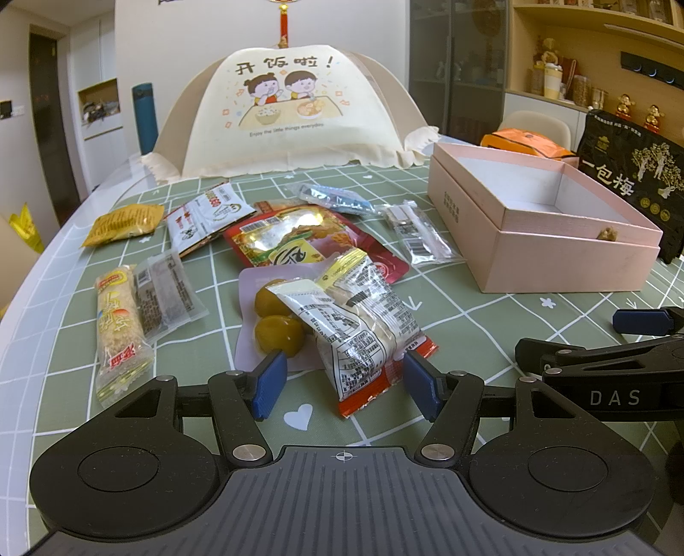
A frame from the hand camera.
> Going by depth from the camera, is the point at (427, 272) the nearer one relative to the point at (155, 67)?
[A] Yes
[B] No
[A]
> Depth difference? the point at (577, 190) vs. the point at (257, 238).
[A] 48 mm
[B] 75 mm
[B]
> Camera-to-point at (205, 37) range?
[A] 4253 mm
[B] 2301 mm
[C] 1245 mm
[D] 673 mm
[C]
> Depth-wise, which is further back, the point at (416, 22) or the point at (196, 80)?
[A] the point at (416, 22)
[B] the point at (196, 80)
[A]
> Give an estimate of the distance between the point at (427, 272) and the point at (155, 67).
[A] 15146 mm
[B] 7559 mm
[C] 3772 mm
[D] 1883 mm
[D]
